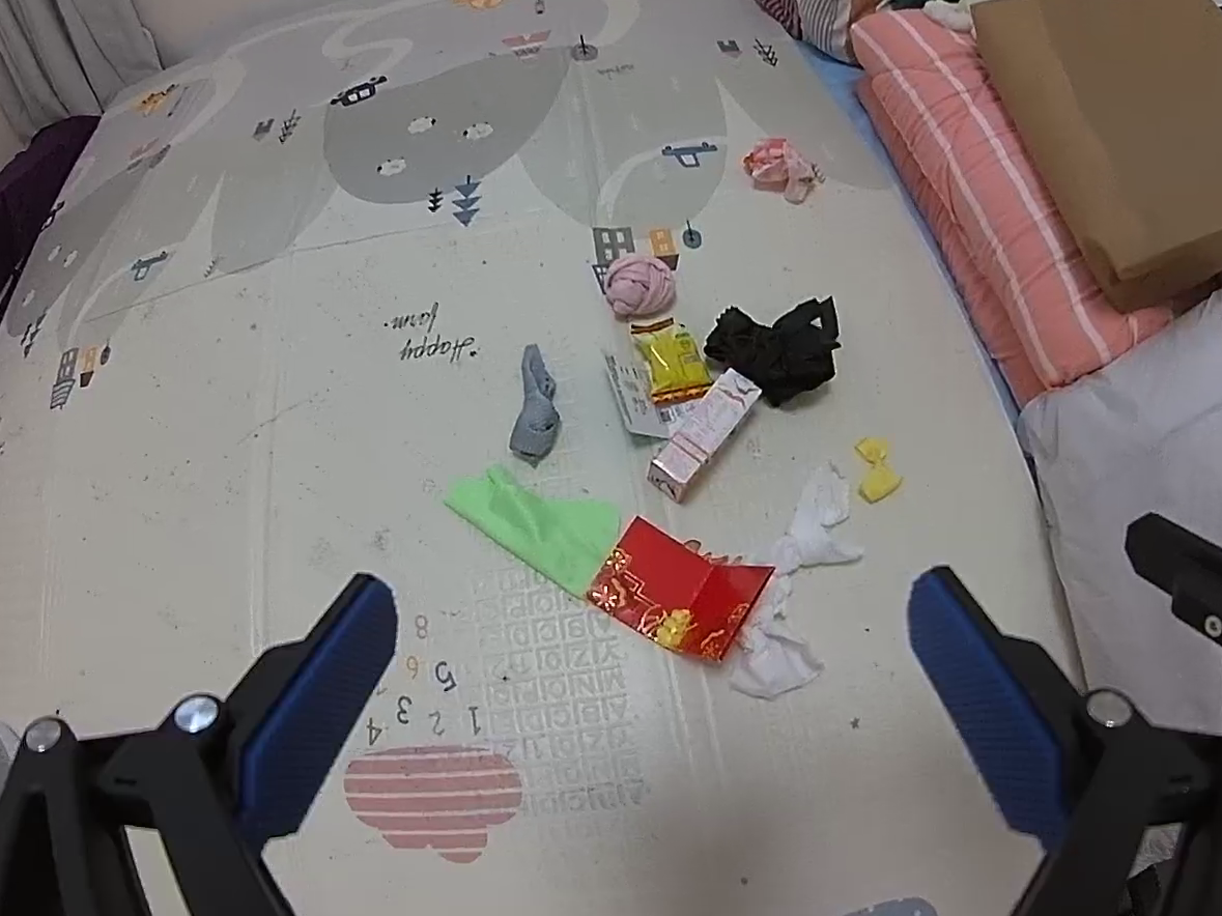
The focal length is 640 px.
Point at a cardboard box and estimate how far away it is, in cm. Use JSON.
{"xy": [1155, 122], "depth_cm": 41.9}
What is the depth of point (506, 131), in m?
0.824
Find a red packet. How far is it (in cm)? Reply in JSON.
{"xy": [680, 594], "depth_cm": 53.1}
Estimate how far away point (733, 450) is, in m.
0.603
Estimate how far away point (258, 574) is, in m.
0.527
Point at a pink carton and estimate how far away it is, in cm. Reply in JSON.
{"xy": [705, 434], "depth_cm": 55.6}
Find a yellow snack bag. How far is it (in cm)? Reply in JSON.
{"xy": [669, 364], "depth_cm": 61.7}
